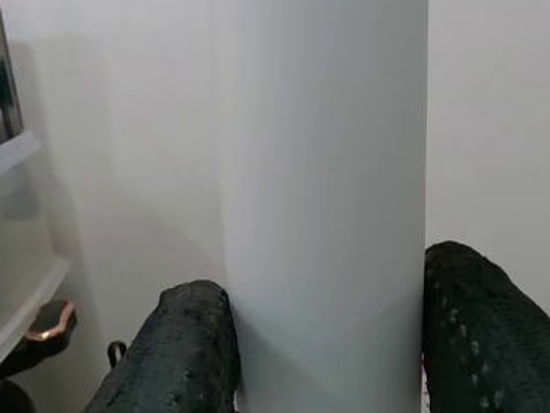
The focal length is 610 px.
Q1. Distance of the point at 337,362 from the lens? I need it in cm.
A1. Maybe 8.5 centimeters.

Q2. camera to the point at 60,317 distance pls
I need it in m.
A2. Somewhere near 0.532 meters.

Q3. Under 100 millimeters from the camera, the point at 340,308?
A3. Yes.

